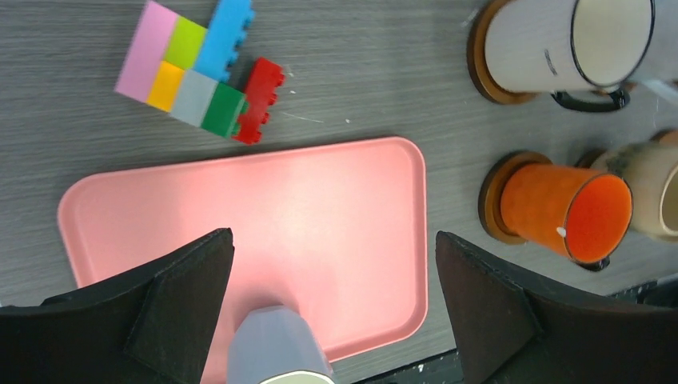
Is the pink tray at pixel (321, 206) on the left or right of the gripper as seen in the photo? Left.
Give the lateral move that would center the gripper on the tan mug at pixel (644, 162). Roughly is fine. Right 32 cm.
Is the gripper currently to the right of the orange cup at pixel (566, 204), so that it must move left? No.
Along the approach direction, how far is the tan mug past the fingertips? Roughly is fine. About 17 cm.
